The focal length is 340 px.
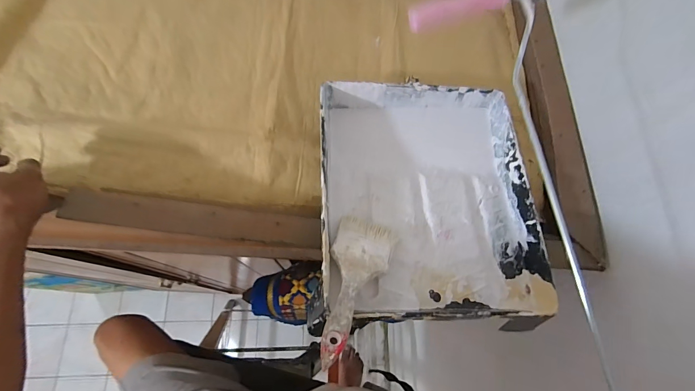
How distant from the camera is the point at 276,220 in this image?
0.456m

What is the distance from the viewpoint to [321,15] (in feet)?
2.127

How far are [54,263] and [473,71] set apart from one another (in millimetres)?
1899

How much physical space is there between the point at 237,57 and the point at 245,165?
8.51 inches

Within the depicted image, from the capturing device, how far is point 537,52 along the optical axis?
0.620m

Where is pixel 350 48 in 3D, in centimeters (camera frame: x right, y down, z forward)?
(0.5, -27.5, 63.5)

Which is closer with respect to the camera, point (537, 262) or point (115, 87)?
point (537, 262)

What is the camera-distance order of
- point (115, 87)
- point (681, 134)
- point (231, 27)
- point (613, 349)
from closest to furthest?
point (681, 134)
point (613, 349)
point (115, 87)
point (231, 27)

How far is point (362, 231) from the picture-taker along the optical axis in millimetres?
444

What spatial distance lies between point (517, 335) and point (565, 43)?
62.9 cm

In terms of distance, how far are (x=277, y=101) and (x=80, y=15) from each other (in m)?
0.416

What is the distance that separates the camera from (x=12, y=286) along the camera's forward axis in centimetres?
32.5

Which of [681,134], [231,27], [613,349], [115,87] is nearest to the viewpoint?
[681,134]

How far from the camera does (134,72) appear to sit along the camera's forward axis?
585 millimetres

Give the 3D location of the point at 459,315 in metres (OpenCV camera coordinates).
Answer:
(0.131, 0.140, 0.396)

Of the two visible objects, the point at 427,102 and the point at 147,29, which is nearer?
the point at 427,102

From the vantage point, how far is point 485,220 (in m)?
0.496

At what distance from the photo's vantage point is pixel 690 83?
38.7 cm

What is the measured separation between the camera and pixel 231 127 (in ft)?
1.764

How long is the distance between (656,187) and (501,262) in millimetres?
208

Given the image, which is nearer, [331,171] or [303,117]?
[331,171]

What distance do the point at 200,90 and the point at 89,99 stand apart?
171mm

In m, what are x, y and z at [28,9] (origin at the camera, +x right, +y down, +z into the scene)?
(-0.574, -0.334, 0.610)
